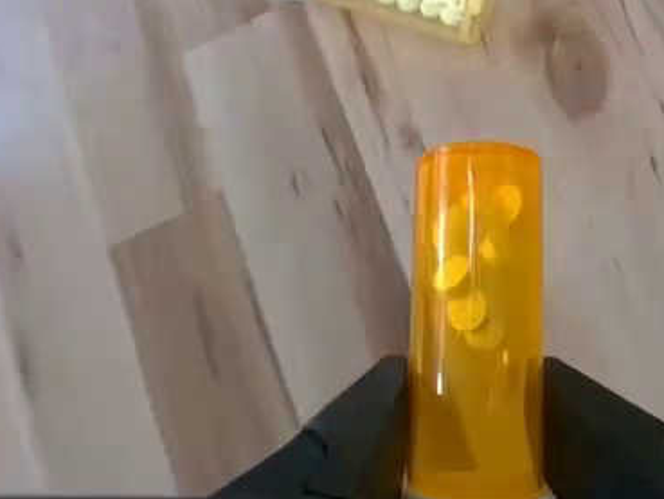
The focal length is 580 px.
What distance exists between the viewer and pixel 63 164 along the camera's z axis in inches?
8.36

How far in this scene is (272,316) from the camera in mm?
178

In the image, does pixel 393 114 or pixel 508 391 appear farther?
pixel 393 114

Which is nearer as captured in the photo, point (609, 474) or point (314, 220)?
point (609, 474)

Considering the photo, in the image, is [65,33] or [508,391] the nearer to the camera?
[508,391]

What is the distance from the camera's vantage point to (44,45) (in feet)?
0.729

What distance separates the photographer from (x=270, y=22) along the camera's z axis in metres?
0.192

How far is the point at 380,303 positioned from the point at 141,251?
8.1 centimetres

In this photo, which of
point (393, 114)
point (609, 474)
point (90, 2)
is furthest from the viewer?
point (90, 2)

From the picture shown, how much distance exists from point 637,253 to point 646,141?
3.0 cm

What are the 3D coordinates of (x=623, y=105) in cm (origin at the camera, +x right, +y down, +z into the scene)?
(7.9, -4.0, 15.1)

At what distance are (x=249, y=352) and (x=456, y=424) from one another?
0.331ft

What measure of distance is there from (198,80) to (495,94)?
9.5cm

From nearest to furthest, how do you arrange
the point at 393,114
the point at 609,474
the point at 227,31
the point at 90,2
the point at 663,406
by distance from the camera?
the point at 609,474 → the point at 663,406 → the point at 393,114 → the point at 227,31 → the point at 90,2

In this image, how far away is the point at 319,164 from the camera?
18.0cm

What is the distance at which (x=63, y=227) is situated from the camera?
209mm

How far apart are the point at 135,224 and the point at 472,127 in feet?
0.364

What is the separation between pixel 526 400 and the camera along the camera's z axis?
89 mm

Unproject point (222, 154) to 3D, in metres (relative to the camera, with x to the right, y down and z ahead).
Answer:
(-0.033, -0.029, 0.192)

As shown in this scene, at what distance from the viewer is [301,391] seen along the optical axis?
0.565 ft

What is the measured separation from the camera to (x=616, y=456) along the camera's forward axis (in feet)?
0.207

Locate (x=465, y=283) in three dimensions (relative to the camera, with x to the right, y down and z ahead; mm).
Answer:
(22, 6, 95)

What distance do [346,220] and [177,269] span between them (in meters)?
0.057
